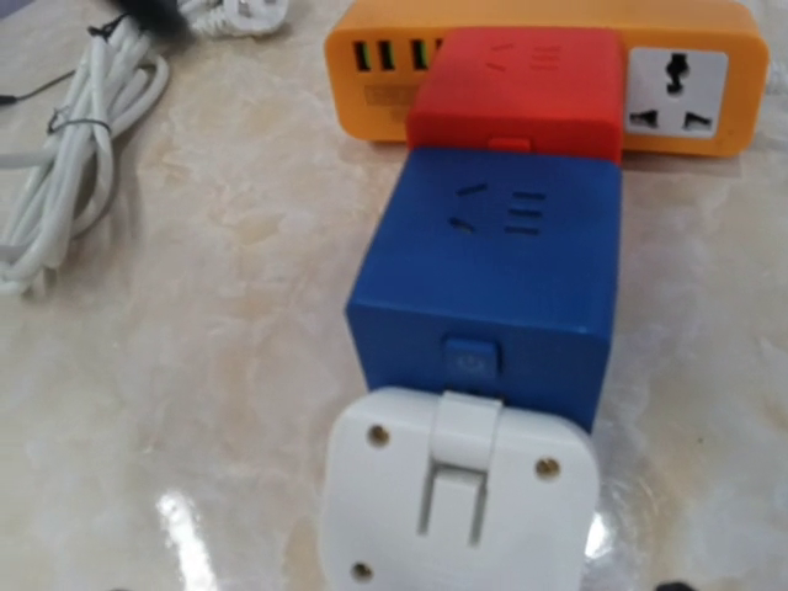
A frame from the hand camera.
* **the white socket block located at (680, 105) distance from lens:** 8.0in
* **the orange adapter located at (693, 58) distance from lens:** 7.5in
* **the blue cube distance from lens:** 5.2in
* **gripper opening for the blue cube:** 2.2in
